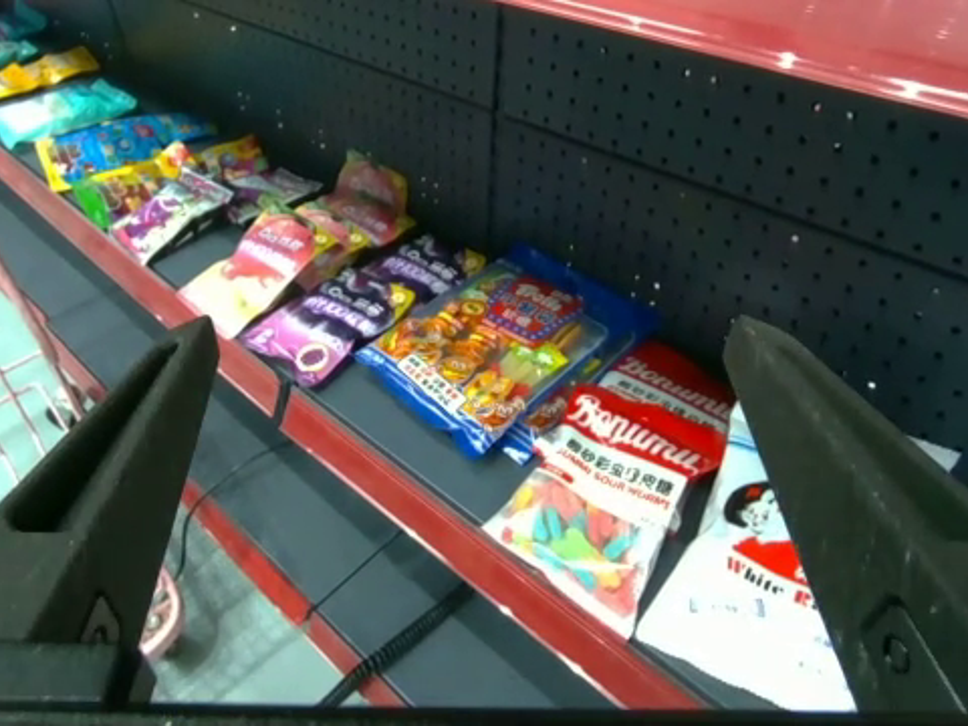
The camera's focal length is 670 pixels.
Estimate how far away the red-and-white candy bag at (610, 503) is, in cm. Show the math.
Real size ≈ 10.3 cm
Endpoints: (537, 466), (665, 531)
Apparent size = √((665 - 537)² + (531 - 466)²) = 144 px
Depth = focal length · real size / apparent size = 670 · 10.3 / 144 = 47.9 cm
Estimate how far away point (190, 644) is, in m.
0.980
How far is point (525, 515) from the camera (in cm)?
51.5
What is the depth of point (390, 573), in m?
0.935
